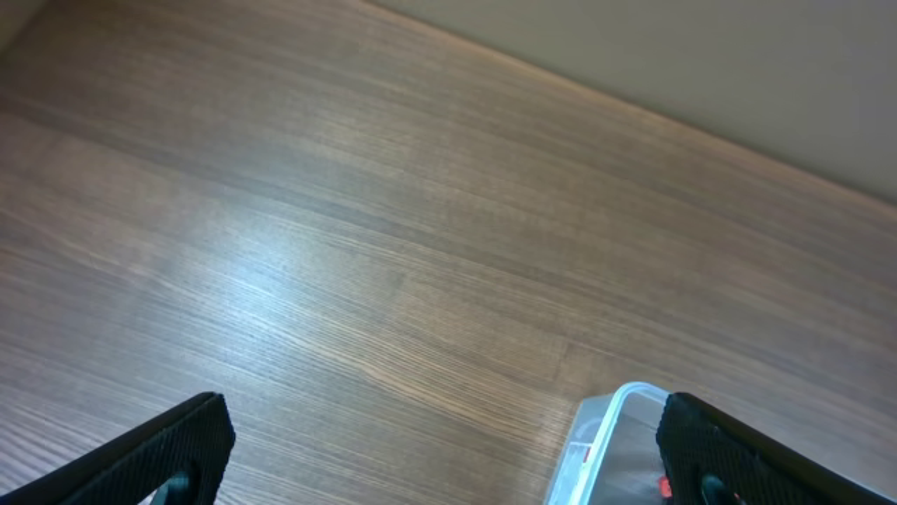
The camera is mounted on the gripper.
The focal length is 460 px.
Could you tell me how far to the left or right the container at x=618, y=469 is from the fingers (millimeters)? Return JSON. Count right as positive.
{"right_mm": 145}

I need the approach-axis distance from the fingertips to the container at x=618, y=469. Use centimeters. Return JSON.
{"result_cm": 19.7}

